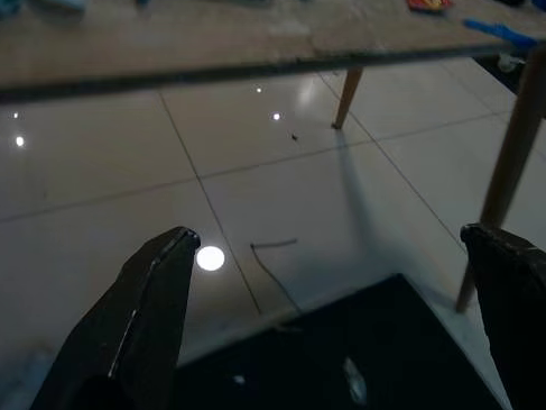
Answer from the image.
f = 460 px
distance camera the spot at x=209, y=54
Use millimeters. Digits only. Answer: 293
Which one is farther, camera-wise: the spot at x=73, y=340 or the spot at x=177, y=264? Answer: spot at x=177, y=264
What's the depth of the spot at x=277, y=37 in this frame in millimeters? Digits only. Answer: 316
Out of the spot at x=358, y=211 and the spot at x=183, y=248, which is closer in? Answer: spot at x=183, y=248
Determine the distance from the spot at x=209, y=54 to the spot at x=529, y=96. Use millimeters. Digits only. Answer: 556
